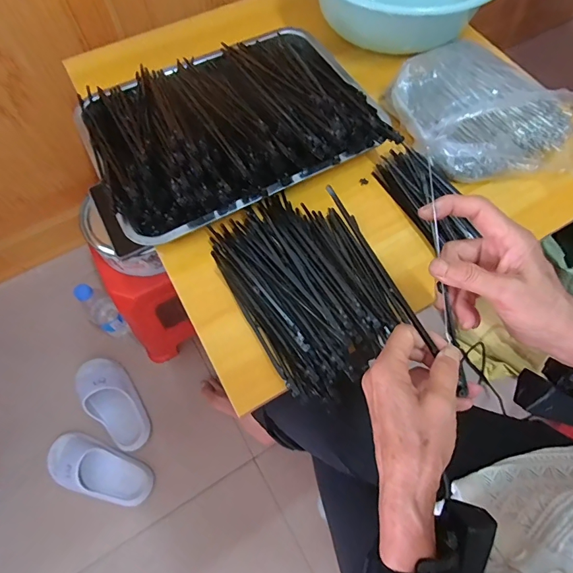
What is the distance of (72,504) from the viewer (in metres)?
0.849

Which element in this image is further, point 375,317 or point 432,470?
point 375,317

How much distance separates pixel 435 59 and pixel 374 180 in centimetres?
20.0

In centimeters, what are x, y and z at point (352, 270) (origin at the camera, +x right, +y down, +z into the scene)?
(7.3, -1.7, 42.4)

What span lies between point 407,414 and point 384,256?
0.784 ft

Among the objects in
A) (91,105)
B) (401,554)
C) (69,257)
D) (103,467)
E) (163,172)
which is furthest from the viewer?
(69,257)

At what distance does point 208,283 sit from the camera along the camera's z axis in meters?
0.442

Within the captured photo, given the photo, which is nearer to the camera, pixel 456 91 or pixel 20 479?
pixel 456 91

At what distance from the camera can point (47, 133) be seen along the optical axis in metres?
0.756

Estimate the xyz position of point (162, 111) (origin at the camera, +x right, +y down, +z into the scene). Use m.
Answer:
(-0.148, -0.209, 0.464)

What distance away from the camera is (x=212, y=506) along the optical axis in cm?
81.0

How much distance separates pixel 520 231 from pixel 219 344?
11.44 inches

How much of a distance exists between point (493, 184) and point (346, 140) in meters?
0.200

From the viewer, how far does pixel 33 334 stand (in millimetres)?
1002

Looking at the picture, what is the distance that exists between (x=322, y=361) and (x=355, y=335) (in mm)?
43

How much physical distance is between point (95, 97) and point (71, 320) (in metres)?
0.701

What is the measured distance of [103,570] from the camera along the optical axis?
0.772 m

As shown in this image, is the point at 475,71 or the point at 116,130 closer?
the point at 116,130

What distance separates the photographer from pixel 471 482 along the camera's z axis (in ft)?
1.214

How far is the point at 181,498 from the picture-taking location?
89.9 cm

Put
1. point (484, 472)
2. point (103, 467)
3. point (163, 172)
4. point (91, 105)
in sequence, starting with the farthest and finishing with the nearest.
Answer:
point (103, 467)
point (91, 105)
point (163, 172)
point (484, 472)

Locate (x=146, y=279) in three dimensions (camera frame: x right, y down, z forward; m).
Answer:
(-0.253, -0.012, 0.707)

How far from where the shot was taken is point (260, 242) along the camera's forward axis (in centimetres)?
43.3
